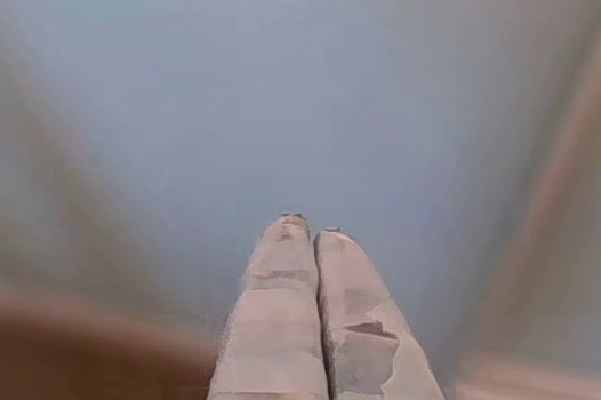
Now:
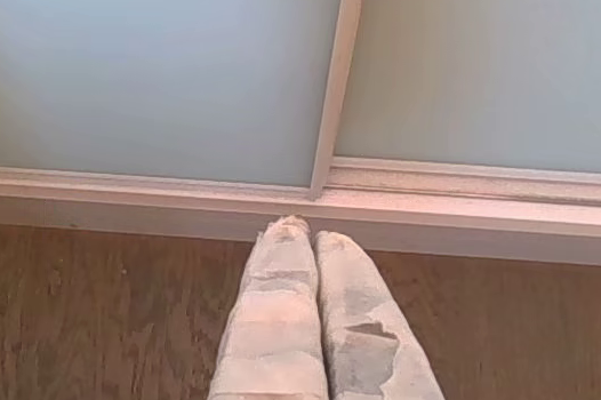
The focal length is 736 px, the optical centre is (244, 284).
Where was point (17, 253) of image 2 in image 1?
[146, 387]
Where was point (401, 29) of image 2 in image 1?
[559, 281]
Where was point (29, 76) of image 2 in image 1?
[177, 258]
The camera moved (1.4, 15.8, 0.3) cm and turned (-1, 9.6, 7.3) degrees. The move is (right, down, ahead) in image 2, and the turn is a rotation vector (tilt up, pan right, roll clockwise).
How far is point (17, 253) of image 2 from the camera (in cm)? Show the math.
In image 1: (146, 387)
Lens distortion: small
With the camera's turn undone = (146, 387) rotated by (1, -9.6, -7.3) degrees = (31, 397)
Parallax in y = 397 - 253 = 144 px
Pixels from centre = 397 - 284 = 113 px
Depth = (focal length × move down - pixels from centre × move ahead) / parallax = (736 × 15.8 - 113 × 0.3) / 144 = (11628.8 - 33.9) / 144 = 11594.9 / 144 = 80.5 cm
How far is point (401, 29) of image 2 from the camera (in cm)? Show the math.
In image 1: (559, 281)
Lens distortion: small
With the camera's turn undone = (559, 281) rotated by (1, -9.6, -7.3) degrees = (419, 238)
Parallax in y = 238 - 29 = 209 px
Pixels from centre = 238 - 284 = -46 px
Depth = (focal length × move down - pixels from centre × move ahead) / parallax = (736 × 15.8 - (-46) × 0.3) / 209 = (11628.8 - (-13.8)) / 209 = 11642.6 / 209 = 55.7 cm
